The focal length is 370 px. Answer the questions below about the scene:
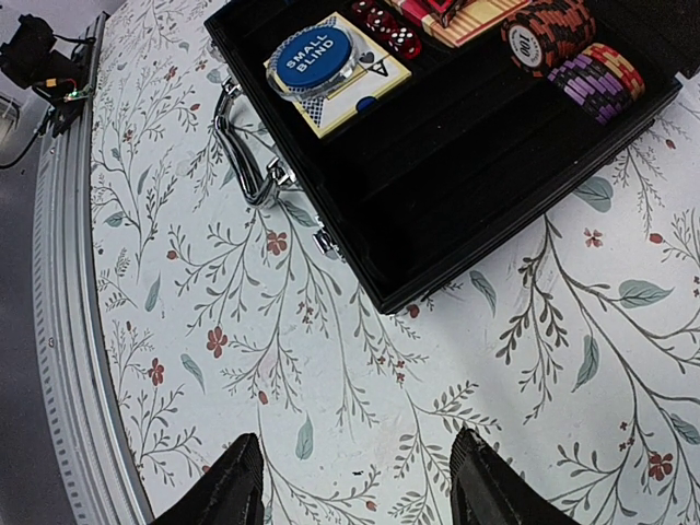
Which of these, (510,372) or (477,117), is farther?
(477,117)

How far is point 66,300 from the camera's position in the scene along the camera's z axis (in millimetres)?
294

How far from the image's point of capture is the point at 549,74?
15.4 cm

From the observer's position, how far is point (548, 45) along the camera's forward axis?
152mm

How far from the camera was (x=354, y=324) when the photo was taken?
19.4 cm

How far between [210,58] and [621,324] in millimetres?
375

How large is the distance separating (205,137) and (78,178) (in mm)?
204

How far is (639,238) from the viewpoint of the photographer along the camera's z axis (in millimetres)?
152

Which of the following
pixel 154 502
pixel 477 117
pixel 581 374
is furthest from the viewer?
pixel 154 502

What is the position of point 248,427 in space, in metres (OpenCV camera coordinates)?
(-0.061, 0.099, 0.201)

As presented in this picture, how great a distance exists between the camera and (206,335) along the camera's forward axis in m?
0.225

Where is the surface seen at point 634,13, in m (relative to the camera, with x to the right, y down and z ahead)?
(0.159, -0.138, 0.134)

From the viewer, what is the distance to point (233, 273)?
0.749ft

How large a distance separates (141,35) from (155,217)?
31.1 centimetres

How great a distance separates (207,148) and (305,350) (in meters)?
0.174

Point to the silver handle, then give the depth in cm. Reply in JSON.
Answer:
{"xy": [243, 152], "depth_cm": 24.2}

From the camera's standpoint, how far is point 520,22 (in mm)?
157

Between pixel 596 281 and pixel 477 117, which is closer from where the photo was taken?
pixel 596 281
